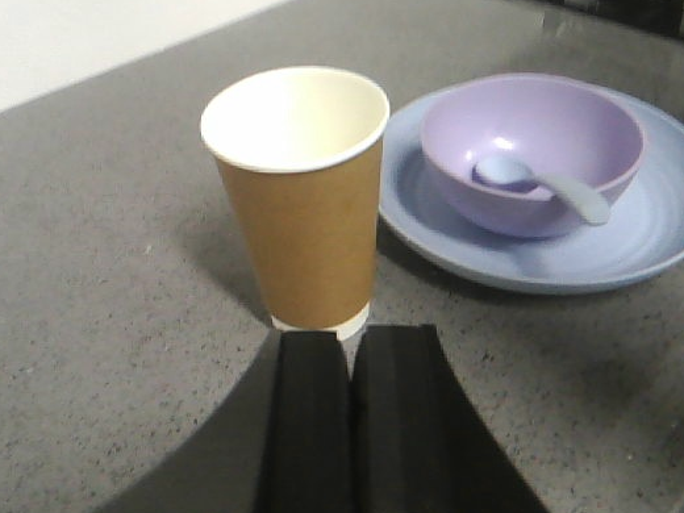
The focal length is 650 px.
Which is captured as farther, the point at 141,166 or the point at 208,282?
the point at 141,166

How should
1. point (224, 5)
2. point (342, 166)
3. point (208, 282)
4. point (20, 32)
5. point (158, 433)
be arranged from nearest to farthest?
point (342, 166), point (158, 433), point (208, 282), point (20, 32), point (224, 5)

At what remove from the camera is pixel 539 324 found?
1.196 feet

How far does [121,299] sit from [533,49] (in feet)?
1.423

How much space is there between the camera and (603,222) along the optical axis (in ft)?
1.049

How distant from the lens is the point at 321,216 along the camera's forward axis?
11.60 inches

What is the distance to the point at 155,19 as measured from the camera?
650 mm

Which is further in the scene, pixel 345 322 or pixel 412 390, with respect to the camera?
pixel 345 322

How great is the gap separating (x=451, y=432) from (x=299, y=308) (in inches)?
10.18

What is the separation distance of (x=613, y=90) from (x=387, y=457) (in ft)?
1.736

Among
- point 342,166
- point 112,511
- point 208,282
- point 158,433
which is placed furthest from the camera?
point 208,282

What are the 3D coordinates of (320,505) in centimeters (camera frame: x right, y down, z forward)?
(-0.2, 2.9, 7.8)

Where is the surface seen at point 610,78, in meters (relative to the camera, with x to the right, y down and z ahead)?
(0.231, -0.153, 0.551)

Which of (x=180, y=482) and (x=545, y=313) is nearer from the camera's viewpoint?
(x=180, y=482)

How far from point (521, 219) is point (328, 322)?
0.124 m

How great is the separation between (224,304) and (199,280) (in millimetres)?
28

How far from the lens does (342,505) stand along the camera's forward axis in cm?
7.8

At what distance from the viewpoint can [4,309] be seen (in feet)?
1.332

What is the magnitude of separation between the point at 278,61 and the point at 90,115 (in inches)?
7.11

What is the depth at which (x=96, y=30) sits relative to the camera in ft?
2.025

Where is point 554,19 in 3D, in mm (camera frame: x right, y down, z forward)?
(217, -242, 650)

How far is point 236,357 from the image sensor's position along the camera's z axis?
0.365 metres

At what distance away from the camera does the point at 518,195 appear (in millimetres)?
352
